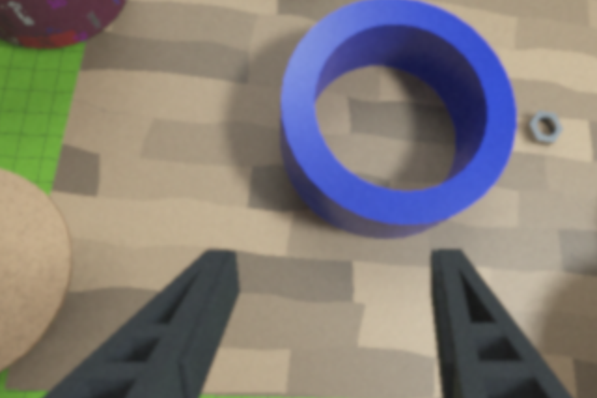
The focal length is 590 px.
Prompt: Give me the in-plane correction for aiming the gripper at point (430, 365). Round it.
Response: About 3 cm to the right and 13 cm down.

Prompt: The roll of tape at pixel (433, 62), left or right of the fingertips, and how much? Round it.
Response: That's 3 cm to the right.

Prompt: Sideways, where's the nut at pixel (549, 122) compared to the fingertips? Round it.
Response: 10 cm to the right or so.

Prompt: Lateral offset, tool tip to point (4, 64)? Round it.
Response: I'd say 17 cm to the left.

Prompt: Along the gripper's axis, how far is the roll of tape at pixel (433, 62) ahead of the jaws? Round it.
Response: Close to 19 cm.

Prompt: What's the remaining forward stroke to point (430, 365)? Round it.
Response: 12 cm from the fingertips.

